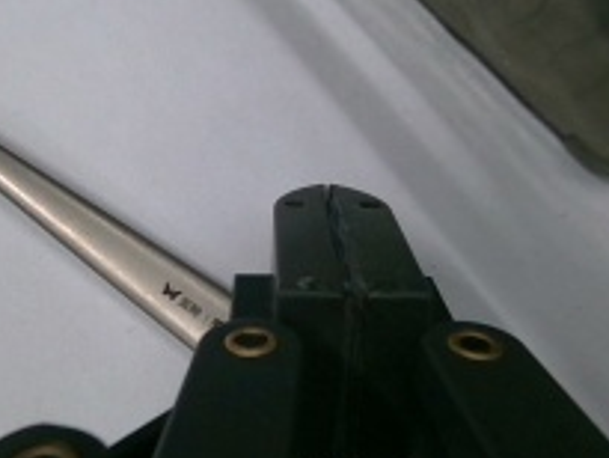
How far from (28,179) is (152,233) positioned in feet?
0.097

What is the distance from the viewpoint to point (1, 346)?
12.0 cm

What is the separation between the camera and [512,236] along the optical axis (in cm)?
12.6

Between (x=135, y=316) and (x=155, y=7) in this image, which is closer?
(x=135, y=316)

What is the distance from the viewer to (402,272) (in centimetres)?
7.8

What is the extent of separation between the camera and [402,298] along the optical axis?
74 mm

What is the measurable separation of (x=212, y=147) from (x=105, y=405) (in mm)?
54

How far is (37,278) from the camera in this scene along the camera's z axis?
0.407 ft

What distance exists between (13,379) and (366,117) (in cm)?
8.6

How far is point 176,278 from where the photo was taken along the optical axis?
0.402 feet

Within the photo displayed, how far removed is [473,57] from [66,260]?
3.70 inches

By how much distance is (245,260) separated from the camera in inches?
4.91

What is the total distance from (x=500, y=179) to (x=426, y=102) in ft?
0.072

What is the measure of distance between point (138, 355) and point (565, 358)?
7.7 centimetres

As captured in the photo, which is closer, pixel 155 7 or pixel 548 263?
pixel 548 263

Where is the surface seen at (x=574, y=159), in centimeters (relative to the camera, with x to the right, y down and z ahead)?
(5.3, -1.4, 13.0)

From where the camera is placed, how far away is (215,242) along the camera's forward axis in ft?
0.413

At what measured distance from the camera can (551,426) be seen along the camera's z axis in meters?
0.059

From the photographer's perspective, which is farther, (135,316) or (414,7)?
(414,7)

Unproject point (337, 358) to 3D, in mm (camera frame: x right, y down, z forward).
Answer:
(4, 15, 74)

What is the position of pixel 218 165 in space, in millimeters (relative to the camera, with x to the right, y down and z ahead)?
(-18, -13, 131)
